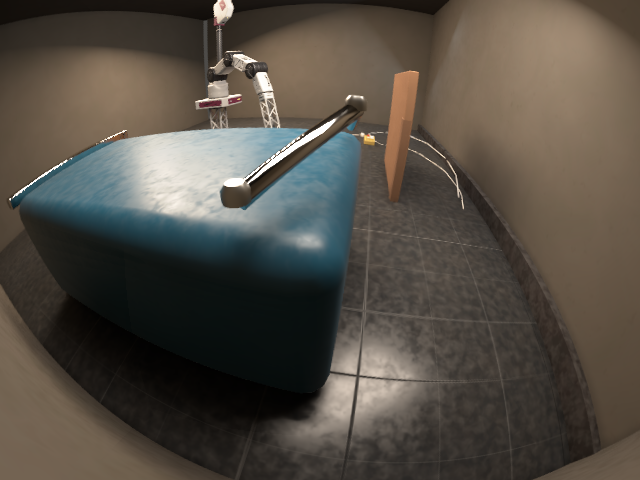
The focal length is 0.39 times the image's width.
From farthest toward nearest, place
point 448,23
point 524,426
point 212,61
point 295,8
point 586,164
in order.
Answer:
point 212,61 > point 295,8 > point 448,23 > point 586,164 > point 524,426

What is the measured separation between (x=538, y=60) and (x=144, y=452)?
2414mm

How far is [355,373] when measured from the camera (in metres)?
0.781

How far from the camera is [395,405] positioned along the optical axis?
0.677 meters

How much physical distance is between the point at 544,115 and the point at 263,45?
15.871ft

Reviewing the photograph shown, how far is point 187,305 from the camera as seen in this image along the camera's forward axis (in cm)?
45.9

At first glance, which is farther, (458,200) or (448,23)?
(448,23)

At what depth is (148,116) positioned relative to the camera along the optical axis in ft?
10.268

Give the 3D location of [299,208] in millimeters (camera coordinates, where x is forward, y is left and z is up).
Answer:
(433, 36, 55)

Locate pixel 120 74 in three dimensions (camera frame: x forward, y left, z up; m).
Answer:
(2.244, 2.939, 2.438)

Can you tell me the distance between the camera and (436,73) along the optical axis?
3105 millimetres

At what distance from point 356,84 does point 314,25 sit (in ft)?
4.734

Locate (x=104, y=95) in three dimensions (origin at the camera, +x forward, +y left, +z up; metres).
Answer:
(2.126, 3.012, 2.019)

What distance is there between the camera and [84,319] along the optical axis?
80.2cm

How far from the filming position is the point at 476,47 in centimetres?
164.9

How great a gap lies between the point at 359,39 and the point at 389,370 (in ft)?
16.146

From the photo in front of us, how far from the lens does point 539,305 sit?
0.896m

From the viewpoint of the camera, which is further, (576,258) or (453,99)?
(453,99)

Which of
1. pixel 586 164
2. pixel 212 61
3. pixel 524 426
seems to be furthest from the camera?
pixel 212 61

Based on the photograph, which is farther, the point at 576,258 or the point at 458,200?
the point at 458,200

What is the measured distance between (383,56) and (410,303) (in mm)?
4491

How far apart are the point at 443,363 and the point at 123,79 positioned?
4.712 metres

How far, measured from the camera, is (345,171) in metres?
0.621
